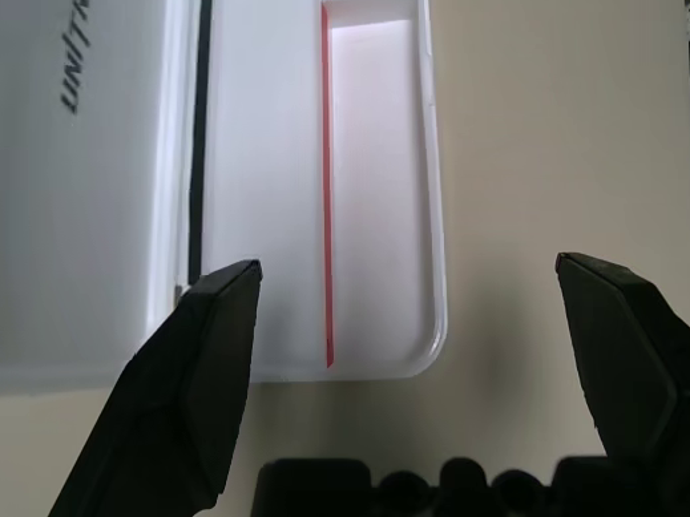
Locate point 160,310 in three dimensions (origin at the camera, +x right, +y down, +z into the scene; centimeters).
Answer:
(-5.9, 1.7, 17.0)

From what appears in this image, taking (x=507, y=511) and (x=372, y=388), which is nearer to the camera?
(x=507, y=511)

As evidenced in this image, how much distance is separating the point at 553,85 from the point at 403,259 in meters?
0.087

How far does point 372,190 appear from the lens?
7.40 inches

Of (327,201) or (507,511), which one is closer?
(507,511)

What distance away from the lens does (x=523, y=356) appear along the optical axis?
0.171 meters

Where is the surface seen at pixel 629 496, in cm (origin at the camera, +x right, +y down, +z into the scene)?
(3.3, 2.8, 5.9)

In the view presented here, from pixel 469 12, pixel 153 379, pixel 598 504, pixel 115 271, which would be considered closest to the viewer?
pixel 598 504

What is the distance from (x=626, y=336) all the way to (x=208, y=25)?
187mm

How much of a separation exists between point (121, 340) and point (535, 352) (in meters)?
0.129

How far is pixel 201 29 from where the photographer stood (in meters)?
0.202

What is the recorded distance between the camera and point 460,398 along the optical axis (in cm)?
17.1

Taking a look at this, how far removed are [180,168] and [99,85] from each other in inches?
1.47

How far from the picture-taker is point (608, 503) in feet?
0.193

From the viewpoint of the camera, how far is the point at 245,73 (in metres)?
0.205

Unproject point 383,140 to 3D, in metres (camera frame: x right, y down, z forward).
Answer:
(0.014, -0.043, 0.192)

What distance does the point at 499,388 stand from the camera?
0.170 m

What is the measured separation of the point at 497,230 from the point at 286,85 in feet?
0.317

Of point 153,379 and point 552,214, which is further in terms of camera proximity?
point 552,214

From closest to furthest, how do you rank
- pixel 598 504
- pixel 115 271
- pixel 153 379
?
pixel 598 504
pixel 153 379
pixel 115 271

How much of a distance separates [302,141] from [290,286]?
54 mm

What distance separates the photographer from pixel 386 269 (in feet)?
0.594

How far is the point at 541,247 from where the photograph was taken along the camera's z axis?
17.8 centimetres
